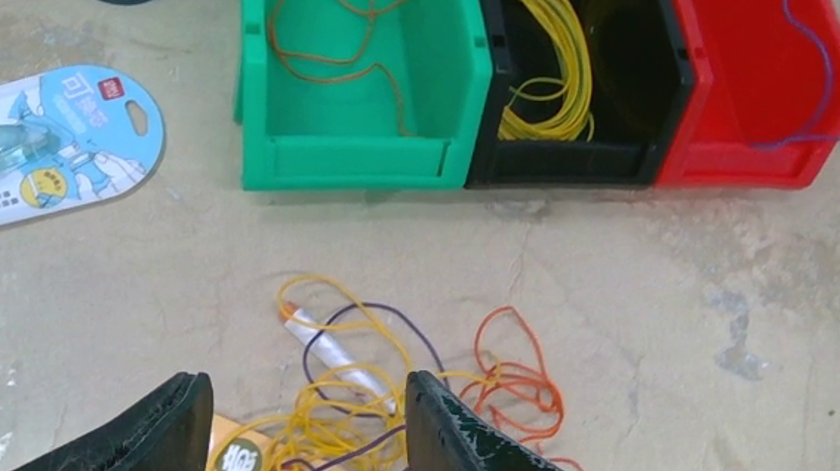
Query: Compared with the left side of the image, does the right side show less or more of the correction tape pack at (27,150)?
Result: Less
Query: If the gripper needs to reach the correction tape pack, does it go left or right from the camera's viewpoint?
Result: Left
